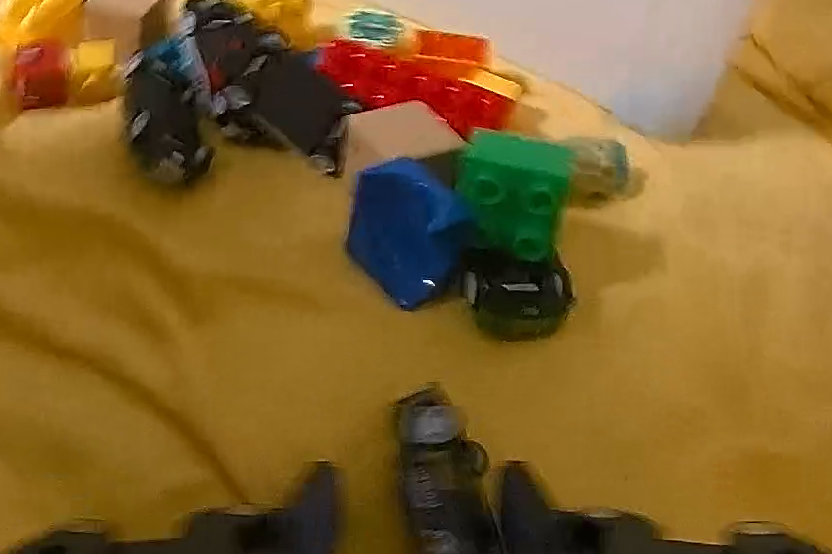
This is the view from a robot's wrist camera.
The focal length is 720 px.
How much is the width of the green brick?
Around 31 millimeters across.
